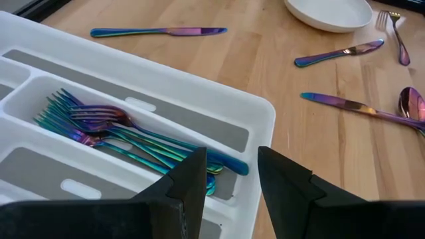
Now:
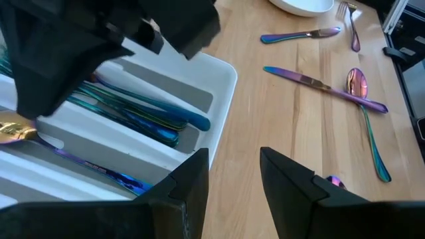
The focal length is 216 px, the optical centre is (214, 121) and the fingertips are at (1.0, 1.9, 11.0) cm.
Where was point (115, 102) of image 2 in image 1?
[149, 146]
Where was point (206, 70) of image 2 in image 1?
[237, 102]
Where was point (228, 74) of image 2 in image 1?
[261, 106]
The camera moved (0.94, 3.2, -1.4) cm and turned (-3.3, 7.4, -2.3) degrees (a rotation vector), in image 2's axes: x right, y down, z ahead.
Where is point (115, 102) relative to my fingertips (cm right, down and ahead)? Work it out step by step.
Match in image 1: (149, 146)
Lens distortion: small
Without the rotation = (149, 146) rotated by (3.3, -7.4, 2.3) degrees = (117, 131)
Parallax in y = 131 - 102 = 29 px
Pixels from centre = 131 - 121 = 10 px
Depth = (focal length * move down - pixels from centre * move ahead) / parallax = (216 * 3.2 - 10 * (-1.4)) / 29 = (691.2 - (-14)) / 29 = 705.2 / 29 = 24.3 cm
Right of the camera = (x - centre x) * depth / focal length = (115 - 214) * 24.3 / 216 = -11.1 cm
Down from the camera = (y - centre y) * depth / focal length = (102 - 121) * 24.3 / 216 = -2.1 cm
Offset = (right, down, depth) - fingertips = (-11.1, -2.1, 24.3) - (1.0, 1.9, 11.0) = (-12.1, -4.0, 13.3) cm
If I closed now, would that point be between the fingertips? no
